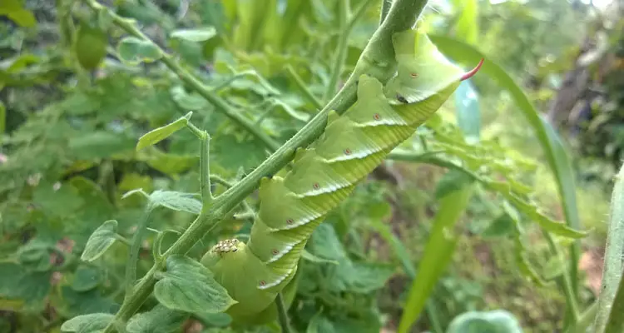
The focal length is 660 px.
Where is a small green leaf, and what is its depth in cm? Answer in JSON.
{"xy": [190, 288], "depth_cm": 14.6}
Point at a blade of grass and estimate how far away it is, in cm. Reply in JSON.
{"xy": [540, 131], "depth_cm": 30.6}
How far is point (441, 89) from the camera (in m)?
0.170
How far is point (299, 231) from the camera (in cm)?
17.8
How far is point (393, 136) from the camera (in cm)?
17.6
